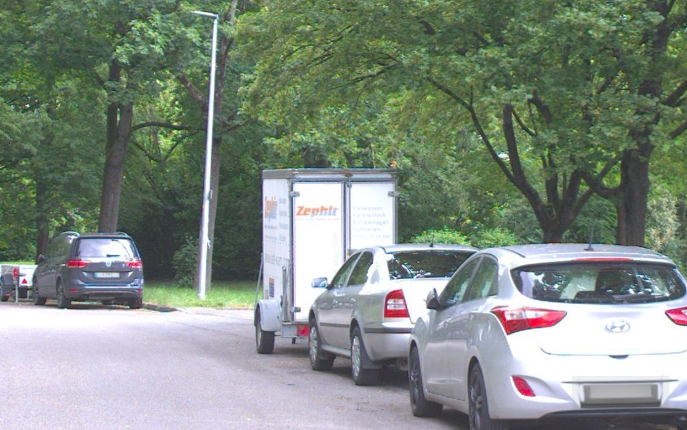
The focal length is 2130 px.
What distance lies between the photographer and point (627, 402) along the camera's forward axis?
14.9 meters

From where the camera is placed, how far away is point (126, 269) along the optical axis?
45064mm

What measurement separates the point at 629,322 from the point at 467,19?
10.6 meters

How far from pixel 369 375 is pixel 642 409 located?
858cm

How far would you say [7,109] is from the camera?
224 ft

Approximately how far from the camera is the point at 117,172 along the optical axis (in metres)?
72.1

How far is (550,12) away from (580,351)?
1049cm

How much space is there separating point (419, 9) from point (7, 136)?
141 ft

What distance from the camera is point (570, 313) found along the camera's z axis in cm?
1492

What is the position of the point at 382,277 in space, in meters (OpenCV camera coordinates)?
(0.41, 0.65, 22.34)

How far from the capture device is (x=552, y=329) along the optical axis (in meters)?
15.0

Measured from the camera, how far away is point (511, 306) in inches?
603

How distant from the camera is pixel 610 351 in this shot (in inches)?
587

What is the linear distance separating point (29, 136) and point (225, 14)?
89.2 feet

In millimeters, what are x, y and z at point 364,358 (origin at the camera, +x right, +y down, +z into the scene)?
(223, 1519, 22681)

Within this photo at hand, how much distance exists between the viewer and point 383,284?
21.7 metres

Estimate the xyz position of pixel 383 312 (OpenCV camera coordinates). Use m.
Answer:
(0.41, 0.99, 21.68)
